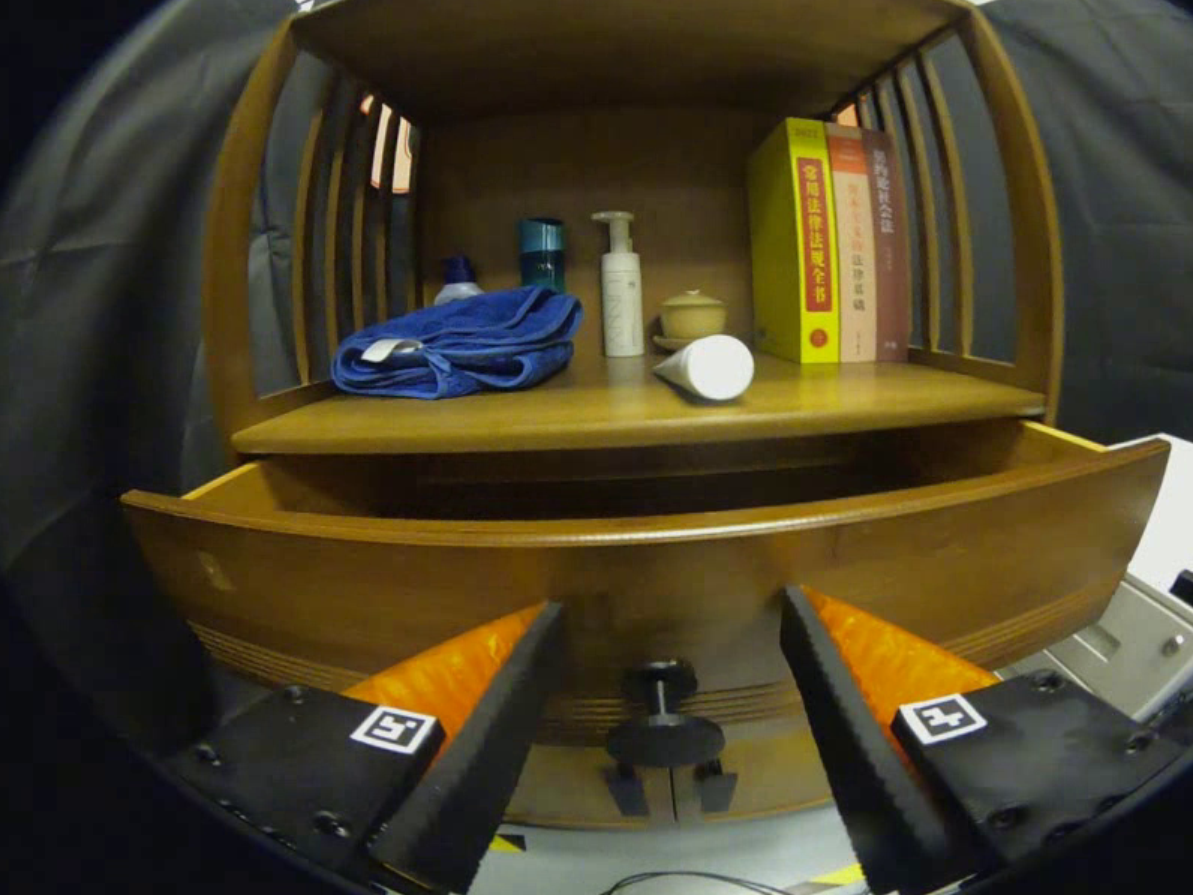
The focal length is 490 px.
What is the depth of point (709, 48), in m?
0.39
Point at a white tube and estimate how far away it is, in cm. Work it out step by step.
Position in the image: (712, 366)
Edges: (680, 349), (749, 383)
Apparent span = √((749 - 680)² + (383 - 349)²) = 77 px
True span ≈ 4.7 cm
Distance = focal length × true span / apparent span = 490 × 4.7 / 77 = 29.9 cm
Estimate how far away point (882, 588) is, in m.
0.15
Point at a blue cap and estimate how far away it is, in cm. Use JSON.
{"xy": [540, 231], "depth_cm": 52.1}
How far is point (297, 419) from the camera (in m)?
0.28
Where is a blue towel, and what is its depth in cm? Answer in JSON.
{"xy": [486, 341], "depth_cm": 34.8}
